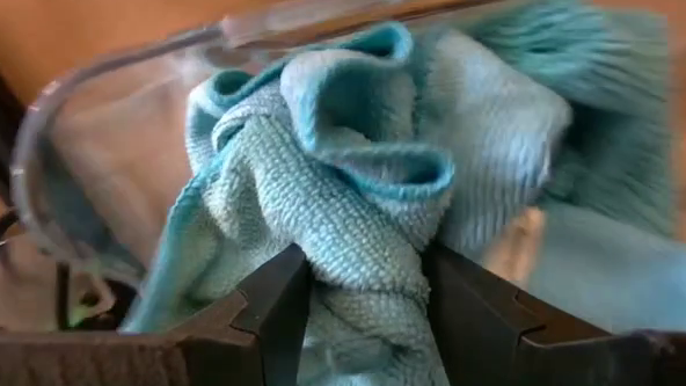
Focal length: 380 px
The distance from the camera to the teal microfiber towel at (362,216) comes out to 9 centimetres.
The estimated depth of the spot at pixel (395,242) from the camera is 9 centimetres.
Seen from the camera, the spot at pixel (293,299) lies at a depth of 8 centimetres.
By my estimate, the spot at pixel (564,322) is 6 centimetres from the camera.
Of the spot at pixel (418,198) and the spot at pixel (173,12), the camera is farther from the spot at pixel (173,12).
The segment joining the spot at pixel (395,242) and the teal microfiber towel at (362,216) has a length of 1 centimetre.
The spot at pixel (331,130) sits 9 centimetres from the camera.
